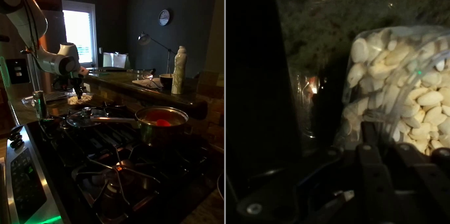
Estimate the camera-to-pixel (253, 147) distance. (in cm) 21.7 centimeters.
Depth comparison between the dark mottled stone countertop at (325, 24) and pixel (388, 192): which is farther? The dark mottled stone countertop at (325, 24).
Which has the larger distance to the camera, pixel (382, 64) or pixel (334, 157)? Pixel (382, 64).
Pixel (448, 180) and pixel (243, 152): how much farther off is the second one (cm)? 11.8 centimeters.
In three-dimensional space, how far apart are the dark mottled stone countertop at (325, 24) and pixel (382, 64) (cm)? 6.5 centimeters.
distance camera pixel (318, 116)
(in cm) 23.6 centimeters.
